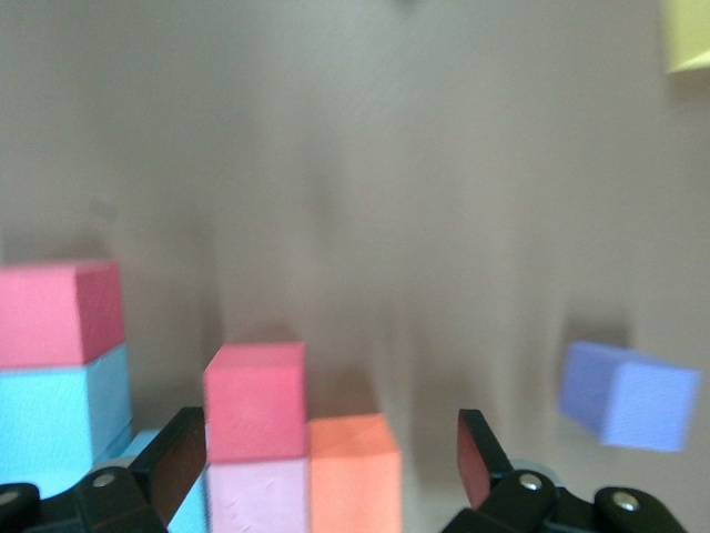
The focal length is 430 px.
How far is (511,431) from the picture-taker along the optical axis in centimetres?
35.6

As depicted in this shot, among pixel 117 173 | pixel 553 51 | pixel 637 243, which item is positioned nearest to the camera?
pixel 117 173

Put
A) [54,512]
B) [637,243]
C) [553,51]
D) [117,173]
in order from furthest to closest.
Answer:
[637,243] > [553,51] > [117,173] > [54,512]

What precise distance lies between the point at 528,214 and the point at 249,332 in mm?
237

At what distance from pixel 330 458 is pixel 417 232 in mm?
172

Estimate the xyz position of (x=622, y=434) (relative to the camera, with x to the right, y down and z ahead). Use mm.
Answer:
(183, 113, 296)

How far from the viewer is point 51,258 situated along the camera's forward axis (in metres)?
0.304

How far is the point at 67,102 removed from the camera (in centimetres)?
29.7

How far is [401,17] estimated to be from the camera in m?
0.317

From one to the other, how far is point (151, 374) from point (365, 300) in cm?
16.9

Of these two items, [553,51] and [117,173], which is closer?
[117,173]

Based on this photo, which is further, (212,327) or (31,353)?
(212,327)

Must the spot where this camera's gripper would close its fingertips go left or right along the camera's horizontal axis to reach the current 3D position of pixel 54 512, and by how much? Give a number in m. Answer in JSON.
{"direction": "left", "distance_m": 0.061}

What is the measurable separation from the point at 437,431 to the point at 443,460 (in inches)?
1.01

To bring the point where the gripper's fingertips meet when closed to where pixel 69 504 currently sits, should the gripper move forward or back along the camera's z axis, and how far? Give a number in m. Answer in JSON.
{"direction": "back", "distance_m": 0.064}

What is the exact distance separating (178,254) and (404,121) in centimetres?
19.5

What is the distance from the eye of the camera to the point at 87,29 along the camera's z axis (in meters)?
0.294

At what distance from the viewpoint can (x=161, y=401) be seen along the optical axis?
0.321 metres

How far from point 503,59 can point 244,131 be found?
204 millimetres

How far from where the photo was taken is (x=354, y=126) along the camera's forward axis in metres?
0.320

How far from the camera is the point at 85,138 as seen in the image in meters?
0.300

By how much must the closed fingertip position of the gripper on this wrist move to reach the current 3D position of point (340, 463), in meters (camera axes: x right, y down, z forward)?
(-0.001, 0.056, 0.100)

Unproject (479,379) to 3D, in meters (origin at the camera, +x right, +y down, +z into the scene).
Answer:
(0.098, 0.088, 0.348)

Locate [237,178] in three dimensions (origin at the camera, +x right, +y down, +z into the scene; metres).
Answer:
(-0.088, -0.068, 0.314)

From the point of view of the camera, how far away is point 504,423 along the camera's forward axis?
35.5 centimetres

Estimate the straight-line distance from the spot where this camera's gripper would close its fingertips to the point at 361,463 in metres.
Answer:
0.117
